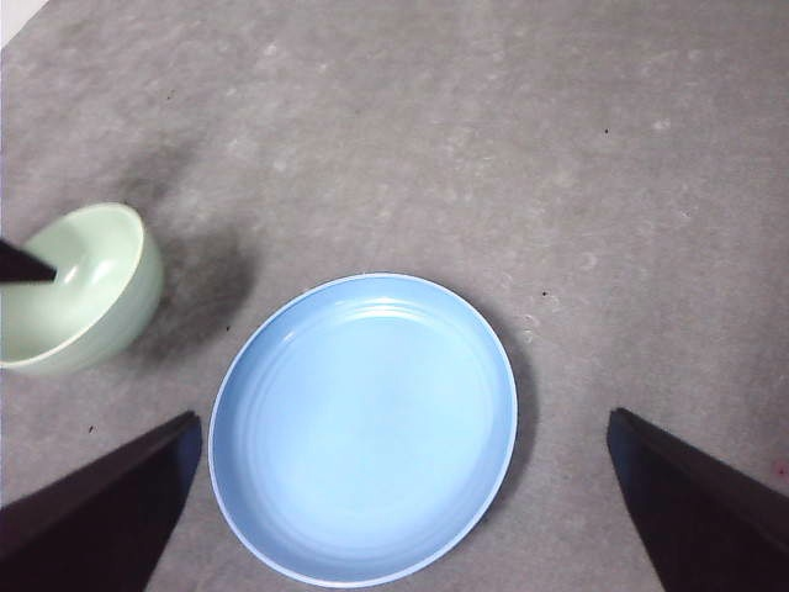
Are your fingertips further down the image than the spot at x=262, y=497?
No.

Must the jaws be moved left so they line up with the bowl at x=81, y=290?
Yes.

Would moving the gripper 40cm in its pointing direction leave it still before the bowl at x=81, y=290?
No.

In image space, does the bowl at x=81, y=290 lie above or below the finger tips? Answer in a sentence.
In the photo, the bowl at x=81, y=290 is above the finger tips.

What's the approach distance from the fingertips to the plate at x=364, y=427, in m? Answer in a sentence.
Only counting the approach direction, the plate at x=364, y=427 is forward of the fingertip plane by 0.21m.

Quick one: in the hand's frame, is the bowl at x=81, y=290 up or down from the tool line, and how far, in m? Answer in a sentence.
The gripper's vertical error to the bowl at x=81, y=290, expressed in its own frame, is 0.08m down.

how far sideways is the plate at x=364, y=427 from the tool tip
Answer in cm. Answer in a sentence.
The lateral move that lines the hand up with the plate at x=364, y=427 is 3cm left.

